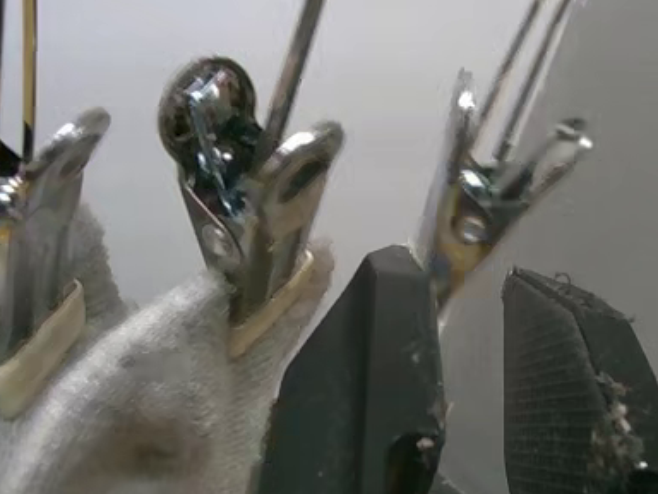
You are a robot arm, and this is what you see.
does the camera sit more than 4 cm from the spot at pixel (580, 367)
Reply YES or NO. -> YES
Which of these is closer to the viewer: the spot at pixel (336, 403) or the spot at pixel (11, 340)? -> The spot at pixel (336, 403) is in front.
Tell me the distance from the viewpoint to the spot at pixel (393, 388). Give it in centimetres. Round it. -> 7 cm, roughly.
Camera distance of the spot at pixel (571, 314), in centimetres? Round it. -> Its depth is about 8 cm.
